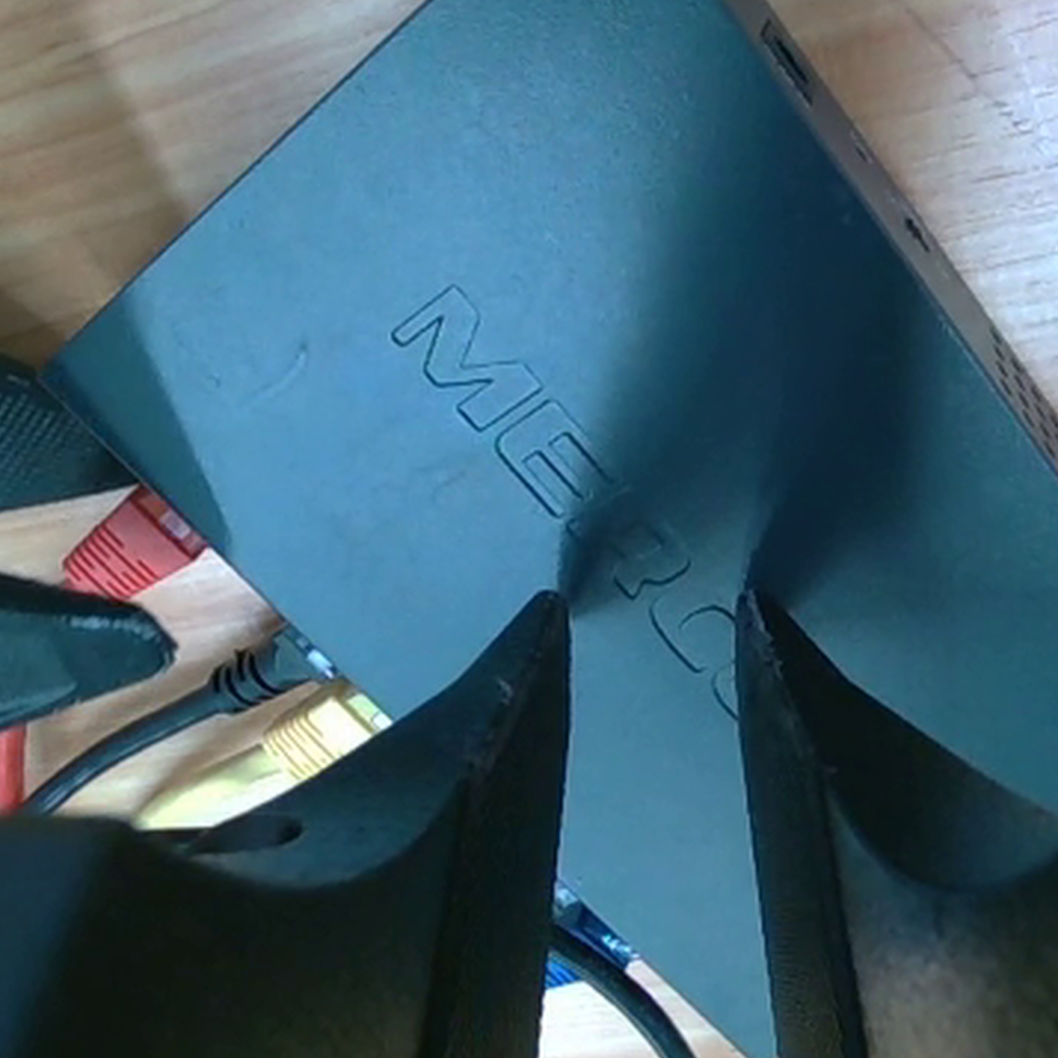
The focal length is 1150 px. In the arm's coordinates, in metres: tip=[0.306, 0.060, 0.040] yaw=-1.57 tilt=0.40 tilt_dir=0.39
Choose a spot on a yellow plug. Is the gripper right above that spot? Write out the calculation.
Yellow plug: pixel (336, 721)
Where the gripper would land: (656, 615)
Error right in the image ≈ -0.053 m
Error up in the image ≈ -0.032 m
Image right, in the arm's axes = (cos(yaw), sin(yaw)) = (cos(-1.57), sin(-1.57)) = (0.001, -1.000)
Image up, in the arm's axes = (-sin(yaw), cos(yaw)) = (1.000, 0.001)
Move = error right × image right + error up × image up = -0.053 × (0.001, -1.000) + (-0.032) × (1.000, 0.001) = (-0.032, 0.053) m
Goal = tip + move = (0.306, 0.060) + (-0.032, 0.053) = (0.274, 0.113) m
Length of the move = √((-0.032)² + 0.053²) = 0.062 m
Lined up (within 0.02 m)? 0.062 ≥ 0.02, so no
